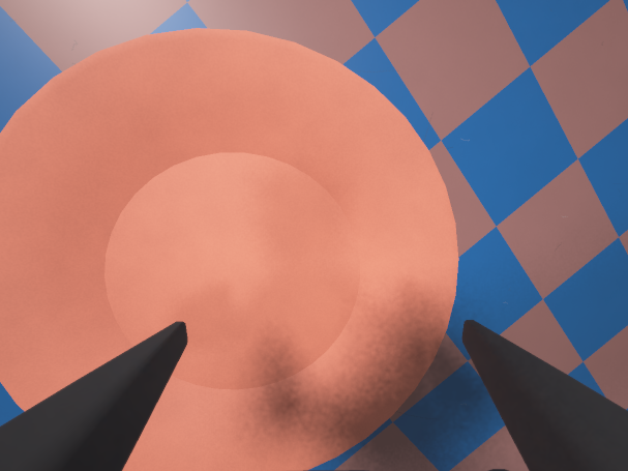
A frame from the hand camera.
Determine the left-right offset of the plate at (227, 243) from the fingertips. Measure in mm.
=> left: 42
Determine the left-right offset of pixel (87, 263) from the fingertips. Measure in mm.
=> left: 96
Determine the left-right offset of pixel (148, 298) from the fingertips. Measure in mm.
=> left: 76
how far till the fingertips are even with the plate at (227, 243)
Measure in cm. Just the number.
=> 6.8
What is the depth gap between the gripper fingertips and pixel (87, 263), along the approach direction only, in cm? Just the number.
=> 5.6
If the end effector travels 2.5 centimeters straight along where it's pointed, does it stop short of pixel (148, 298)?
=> Yes.
